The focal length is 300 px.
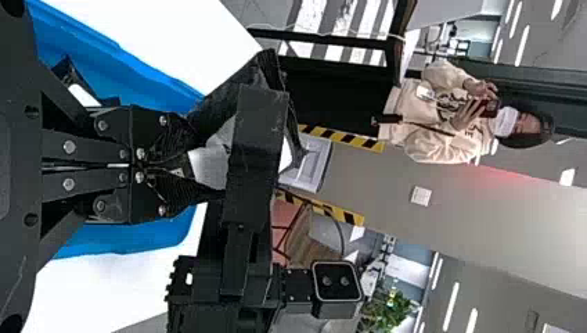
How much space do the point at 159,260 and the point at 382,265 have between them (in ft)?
27.342

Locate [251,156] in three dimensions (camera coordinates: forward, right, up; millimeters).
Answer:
(135, -19, 4)

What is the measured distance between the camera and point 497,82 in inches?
59.97

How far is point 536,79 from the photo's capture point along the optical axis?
145.8 centimetres

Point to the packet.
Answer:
(215,157)

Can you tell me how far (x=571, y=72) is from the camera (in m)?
1.450

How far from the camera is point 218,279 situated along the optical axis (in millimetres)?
215

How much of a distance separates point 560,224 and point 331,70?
170.0cm

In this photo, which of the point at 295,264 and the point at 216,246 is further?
the point at 295,264

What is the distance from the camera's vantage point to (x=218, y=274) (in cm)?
21.4

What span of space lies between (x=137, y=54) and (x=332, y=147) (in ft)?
7.073

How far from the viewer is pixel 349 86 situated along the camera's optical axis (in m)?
1.570

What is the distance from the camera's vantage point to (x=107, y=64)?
34.3 centimetres

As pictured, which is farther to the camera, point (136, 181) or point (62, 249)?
point (62, 249)

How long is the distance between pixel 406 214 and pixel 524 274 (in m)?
0.774

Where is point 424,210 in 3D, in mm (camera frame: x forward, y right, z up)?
(2166, 946, -325)

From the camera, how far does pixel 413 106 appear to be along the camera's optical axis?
4.626ft
